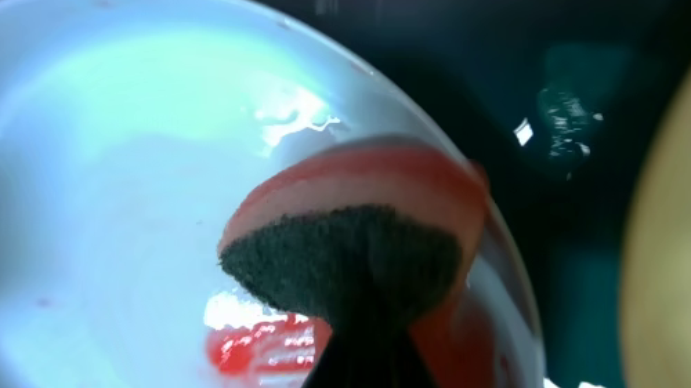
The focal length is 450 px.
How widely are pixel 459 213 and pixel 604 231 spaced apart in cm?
3.7

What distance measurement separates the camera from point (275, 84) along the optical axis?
114mm

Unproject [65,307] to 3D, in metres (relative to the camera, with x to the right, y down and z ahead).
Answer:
(-0.092, 0.037, 0.152)

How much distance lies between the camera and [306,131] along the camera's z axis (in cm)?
11.5

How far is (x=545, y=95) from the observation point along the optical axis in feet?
0.330

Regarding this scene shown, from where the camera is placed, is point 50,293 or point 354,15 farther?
point 50,293

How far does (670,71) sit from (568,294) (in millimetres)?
56

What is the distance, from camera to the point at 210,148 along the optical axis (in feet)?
0.415

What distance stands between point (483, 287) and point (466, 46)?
5.8 centimetres

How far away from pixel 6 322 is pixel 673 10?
20.9 centimetres

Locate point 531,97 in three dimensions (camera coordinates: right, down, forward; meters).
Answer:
(0.044, -0.023, 0.102)

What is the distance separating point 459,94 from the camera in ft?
0.360

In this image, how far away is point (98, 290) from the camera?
0.148 m

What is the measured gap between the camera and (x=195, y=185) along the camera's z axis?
13.1 cm

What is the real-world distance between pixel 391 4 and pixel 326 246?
0.066 metres

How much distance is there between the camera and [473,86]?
0.108m

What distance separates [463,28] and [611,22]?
32 millimetres

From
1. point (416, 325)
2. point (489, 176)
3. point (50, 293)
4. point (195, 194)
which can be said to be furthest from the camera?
point (50, 293)

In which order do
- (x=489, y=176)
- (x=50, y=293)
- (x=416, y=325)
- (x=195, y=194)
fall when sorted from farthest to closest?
(x=50, y=293) → (x=195, y=194) → (x=489, y=176) → (x=416, y=325)

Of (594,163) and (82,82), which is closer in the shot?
(594,163)

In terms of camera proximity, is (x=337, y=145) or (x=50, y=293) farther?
(x=50, y=293)

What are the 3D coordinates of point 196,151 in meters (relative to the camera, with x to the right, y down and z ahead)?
(-0.042, -0.012, 0.128)

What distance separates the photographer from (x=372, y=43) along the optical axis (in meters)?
0.117
